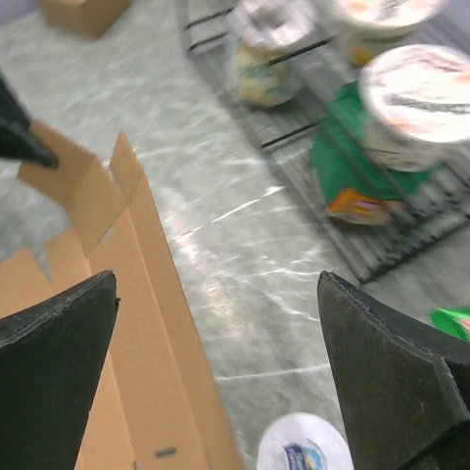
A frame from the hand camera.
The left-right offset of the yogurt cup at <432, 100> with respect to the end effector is 153 mm to the right.
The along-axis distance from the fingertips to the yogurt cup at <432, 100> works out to 174 mm.
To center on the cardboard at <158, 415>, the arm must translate left.
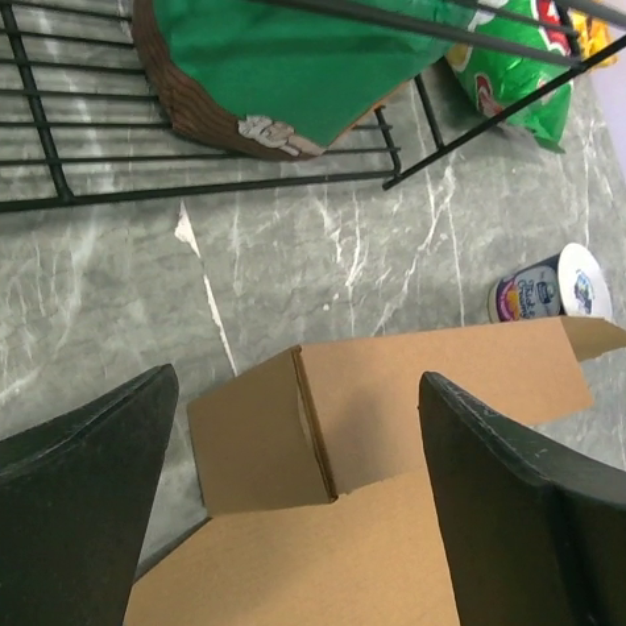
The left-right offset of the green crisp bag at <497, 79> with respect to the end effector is 125 mm to the right.
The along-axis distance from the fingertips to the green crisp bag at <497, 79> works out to 266 mm.
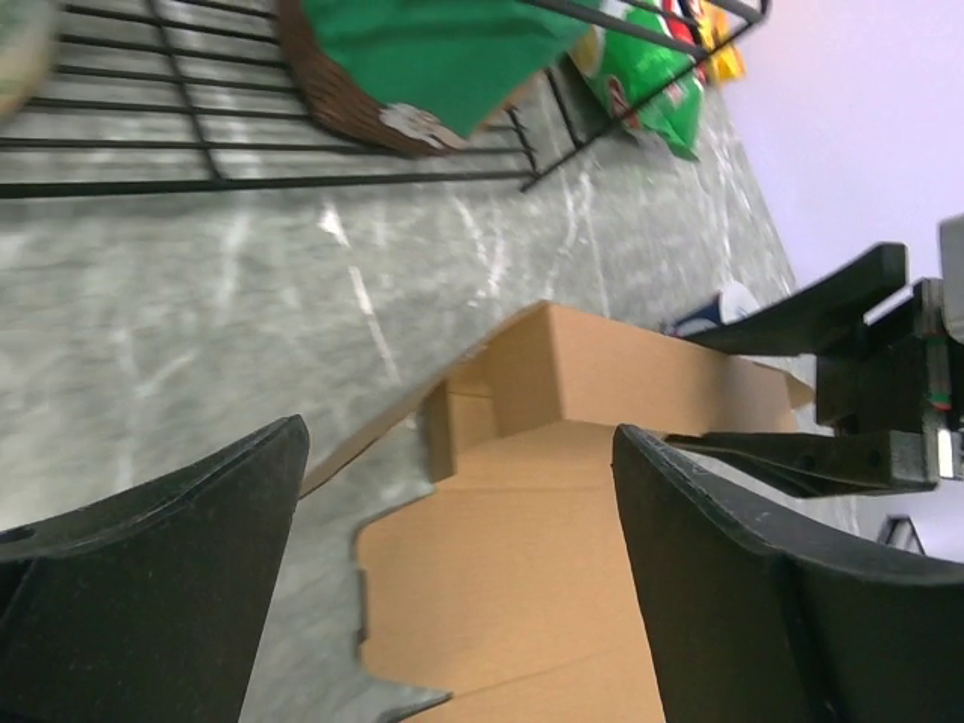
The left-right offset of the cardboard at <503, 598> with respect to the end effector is 18 mm to the right.
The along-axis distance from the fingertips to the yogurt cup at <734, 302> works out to 220 mm.
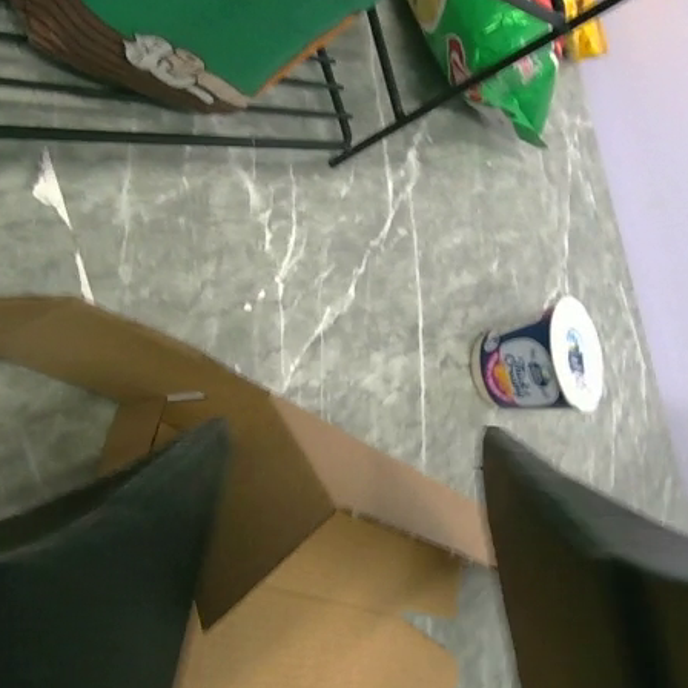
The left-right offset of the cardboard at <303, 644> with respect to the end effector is 25 mm to the left.
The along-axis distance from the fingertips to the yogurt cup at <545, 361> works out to 145 mm.
